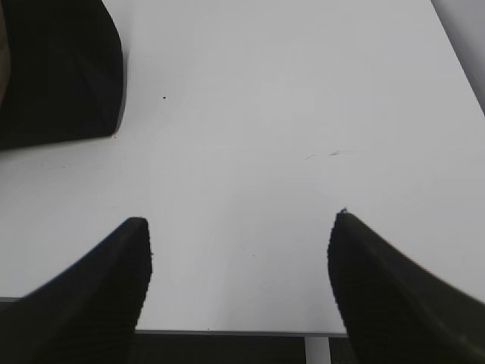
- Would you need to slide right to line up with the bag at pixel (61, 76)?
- no
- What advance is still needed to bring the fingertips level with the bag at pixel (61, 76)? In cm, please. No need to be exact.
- 27 cm
